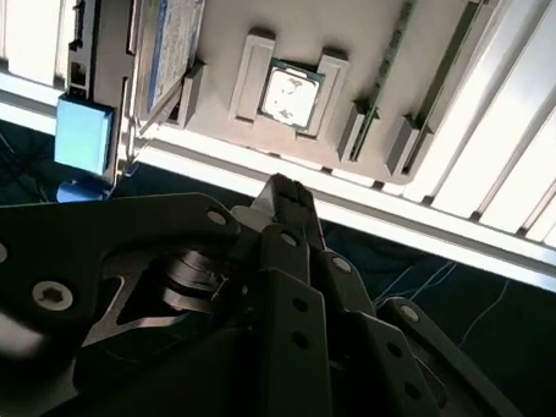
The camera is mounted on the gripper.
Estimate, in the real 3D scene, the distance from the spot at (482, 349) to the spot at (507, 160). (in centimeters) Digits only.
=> 136.6
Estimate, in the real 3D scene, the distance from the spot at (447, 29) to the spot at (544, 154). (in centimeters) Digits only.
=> 11.7
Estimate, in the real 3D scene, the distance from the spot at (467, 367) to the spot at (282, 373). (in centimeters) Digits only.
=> 5.7
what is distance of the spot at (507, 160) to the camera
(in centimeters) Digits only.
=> 35.3
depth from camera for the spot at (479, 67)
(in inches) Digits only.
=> 12.7
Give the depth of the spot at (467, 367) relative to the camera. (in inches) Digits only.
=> 4.3
